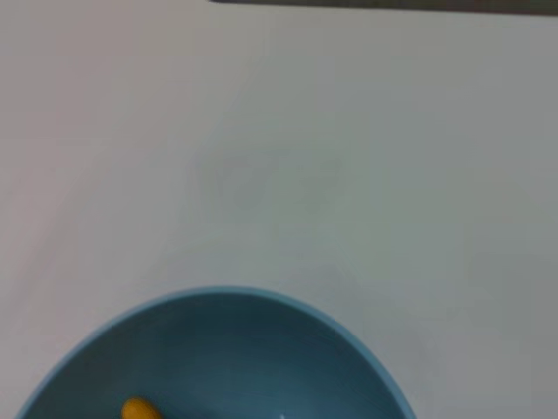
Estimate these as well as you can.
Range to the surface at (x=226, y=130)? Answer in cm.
around 39.2 cm
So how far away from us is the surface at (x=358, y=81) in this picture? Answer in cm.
around 39.8 cm
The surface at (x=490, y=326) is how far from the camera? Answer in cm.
around 27.4 cm
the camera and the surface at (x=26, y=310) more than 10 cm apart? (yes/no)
yes
